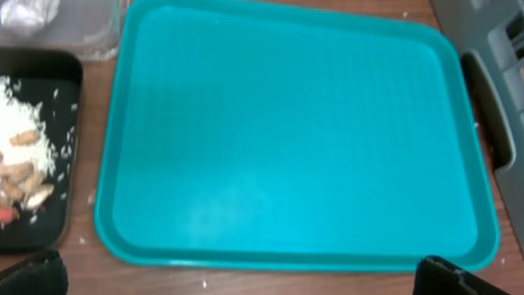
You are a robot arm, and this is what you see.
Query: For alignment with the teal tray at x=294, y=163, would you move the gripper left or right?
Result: right
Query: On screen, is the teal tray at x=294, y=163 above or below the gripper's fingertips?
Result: above
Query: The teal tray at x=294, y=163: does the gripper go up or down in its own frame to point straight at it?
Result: down
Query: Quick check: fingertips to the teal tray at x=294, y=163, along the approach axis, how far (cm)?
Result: 26.6
